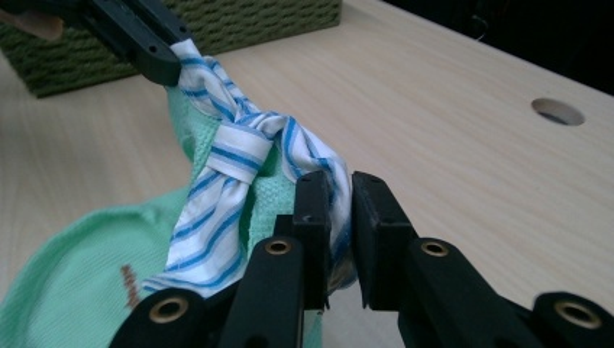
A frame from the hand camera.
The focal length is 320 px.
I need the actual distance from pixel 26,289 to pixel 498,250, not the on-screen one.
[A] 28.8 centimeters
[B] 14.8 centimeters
[A]
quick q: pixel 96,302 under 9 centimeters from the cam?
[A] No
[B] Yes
[A]
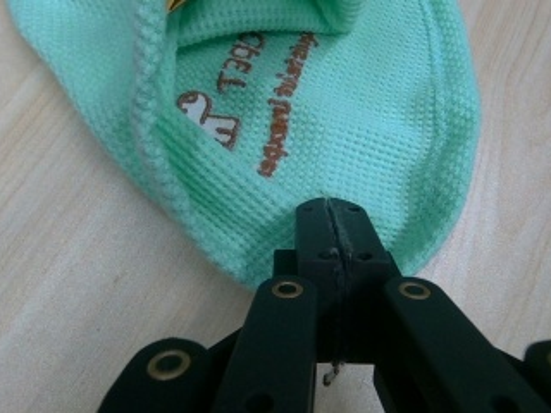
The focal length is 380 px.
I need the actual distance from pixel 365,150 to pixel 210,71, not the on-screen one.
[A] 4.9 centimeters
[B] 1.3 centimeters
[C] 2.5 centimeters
[A]
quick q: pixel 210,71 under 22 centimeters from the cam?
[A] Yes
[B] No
[A]
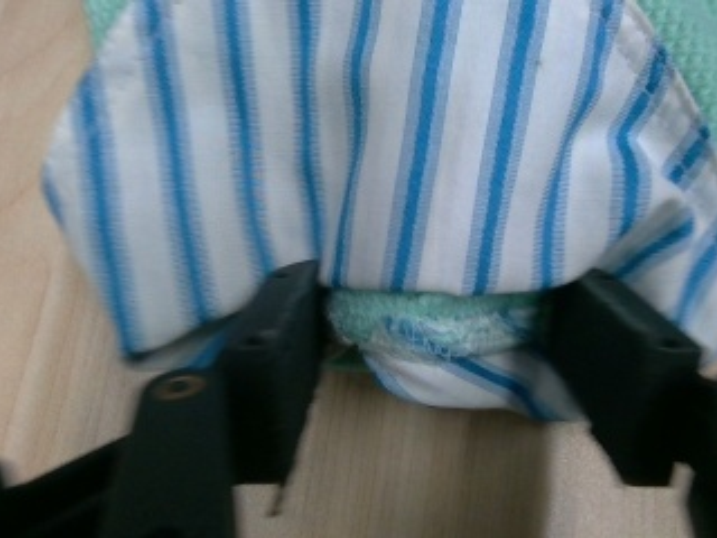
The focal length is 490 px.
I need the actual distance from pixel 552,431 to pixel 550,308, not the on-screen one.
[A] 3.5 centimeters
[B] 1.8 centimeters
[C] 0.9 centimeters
[A]
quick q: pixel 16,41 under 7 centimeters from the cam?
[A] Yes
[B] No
[B]
